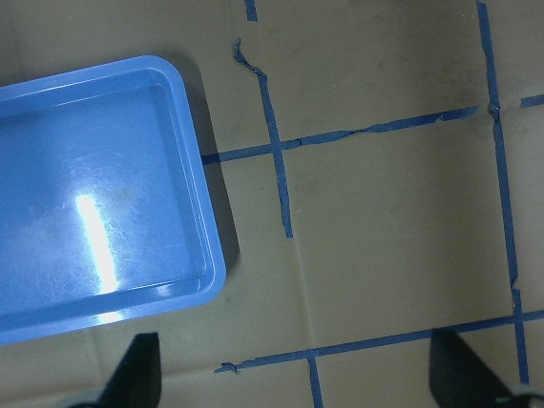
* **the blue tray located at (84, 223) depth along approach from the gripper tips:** 331 mm
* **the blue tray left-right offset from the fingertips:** 207 mm to the left
